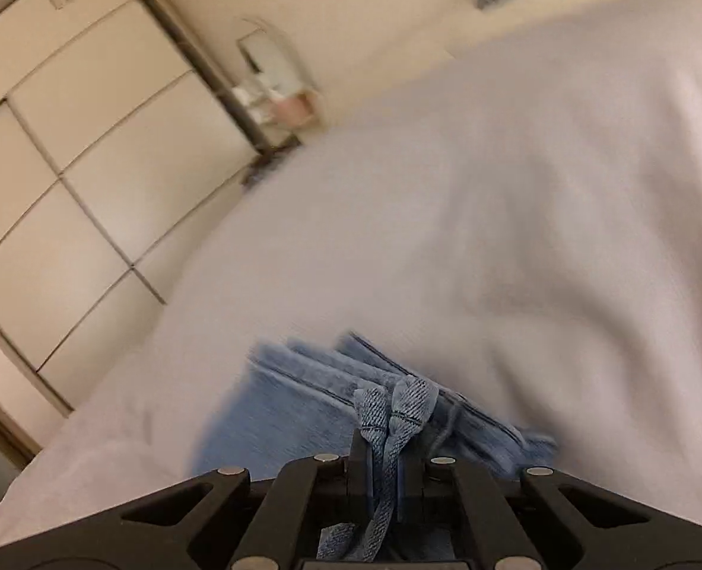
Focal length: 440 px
Which is further off, the pale panelled wardrobe seen at <65, 175> or the duvet seen at <599, 220>? Answer: the pale panelled wardrobe
Which is further off, point <256, 10> or point <89, 222>? Answer: point <89, 222>
Which is further off, point <72, 174> or point <397, 159>? Answer: point <72, 174>
Which is further off, point <156, 365> or point <71, 372>? Answer: point <71, 372>
is point <47, 398> closer than 3 meters to the camera
True or false? Answer: true
